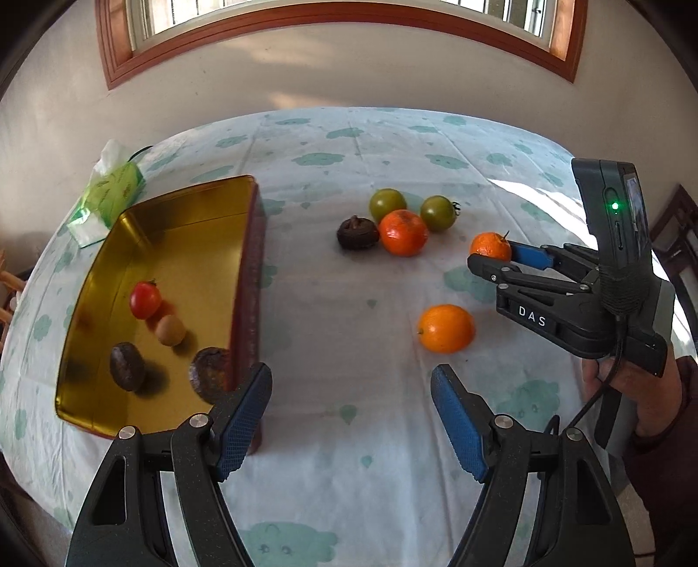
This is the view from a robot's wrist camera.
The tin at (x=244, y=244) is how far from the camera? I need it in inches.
around 6.9 in
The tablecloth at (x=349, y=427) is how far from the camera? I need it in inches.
around 6.2 in
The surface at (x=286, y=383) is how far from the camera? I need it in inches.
around 6.8 in
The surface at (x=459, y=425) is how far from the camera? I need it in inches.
around 3.1 in
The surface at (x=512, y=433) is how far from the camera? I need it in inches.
around 2.5 in
